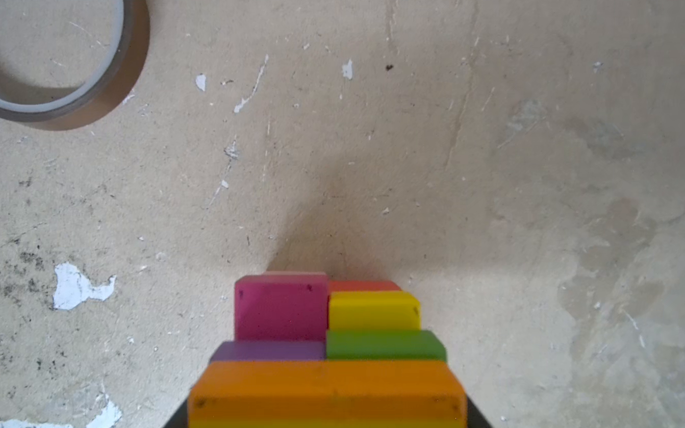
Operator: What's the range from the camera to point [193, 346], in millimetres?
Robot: approximately 162 millimetres
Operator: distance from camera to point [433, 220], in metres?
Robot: approximately 0.168 metres
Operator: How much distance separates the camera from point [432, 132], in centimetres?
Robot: approximately 16.9 centimetres
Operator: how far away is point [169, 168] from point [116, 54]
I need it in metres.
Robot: approximately 0.051 metres
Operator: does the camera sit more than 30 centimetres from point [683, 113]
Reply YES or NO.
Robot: NO
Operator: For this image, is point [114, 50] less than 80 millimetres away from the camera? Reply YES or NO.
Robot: NO
